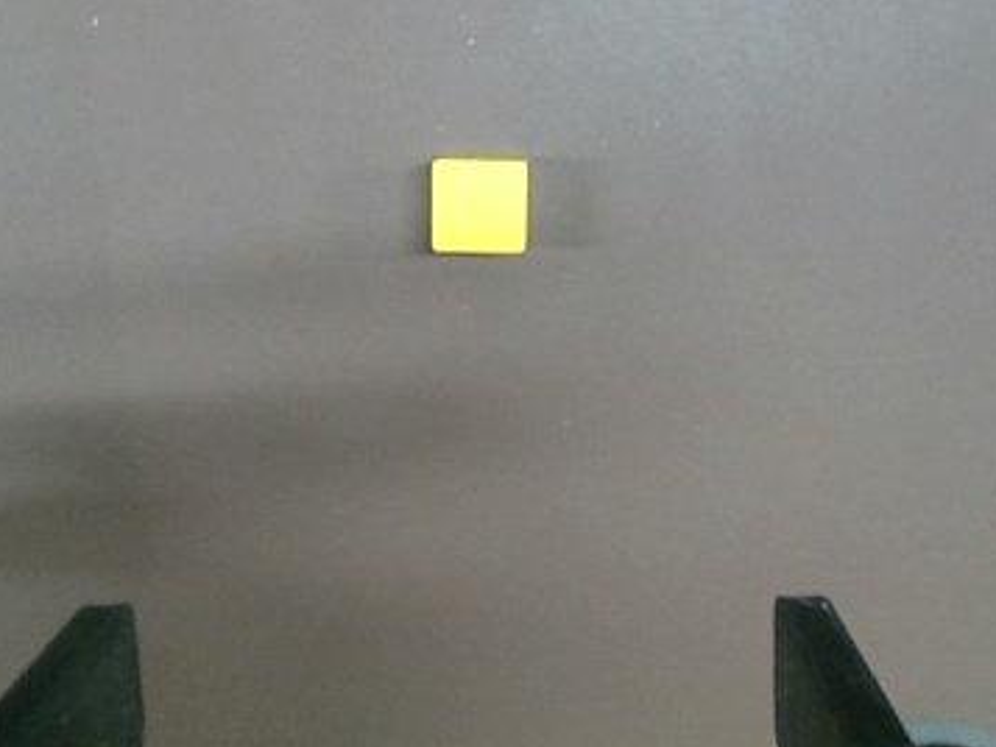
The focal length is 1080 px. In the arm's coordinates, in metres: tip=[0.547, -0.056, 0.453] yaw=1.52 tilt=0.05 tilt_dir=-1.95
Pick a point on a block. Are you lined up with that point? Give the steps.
Block: at (484, 207)
Where the gripper would land: (537, 248)
Offset right in the picture ≈ -0.026 m
Offset up in the picture ≈ 0.029 m
Picture right, in the arm's axes = (cos(yaw), sin(yaw)) = (cos(1.52), sin(1.52)) = (0.051, 0.999)
Picture up, in the arm's axes = (-sin(yaw), cos(yaw)) = (-0.999, 0.051)
Move = offset right × picture right + offset up × picture up = -0.026 × (0.051, 0.999) + 0.029 × (-0.999, 0.051) = (-0.030, -0.024) m
New position = tip + move = (0.547, -0.056) + (-0.030, -0.024) = (0.517, -0.080) m
Distance to move = √((-0.030)² + (-0.024)²) = 0.038 m
Lined up (within 0.02 m)? 0.038 ≥ 0.02, so no
